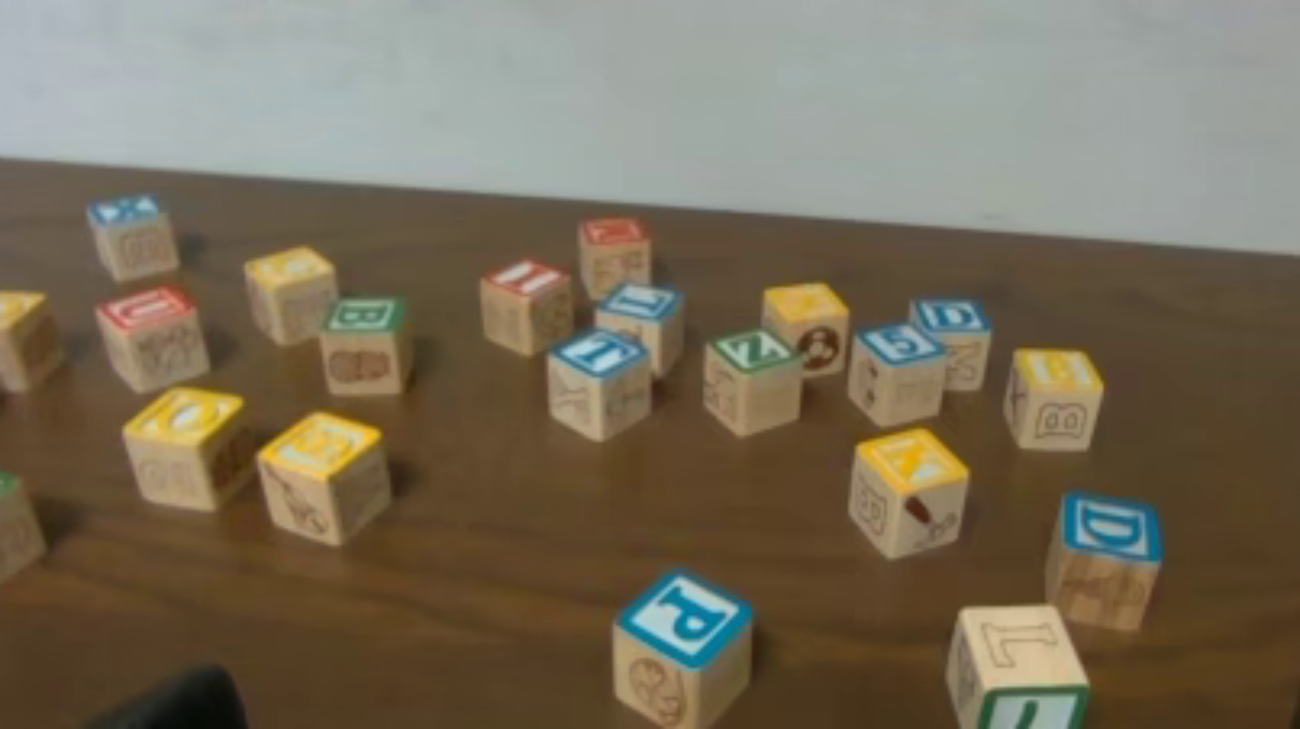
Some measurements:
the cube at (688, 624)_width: 0.041 metres
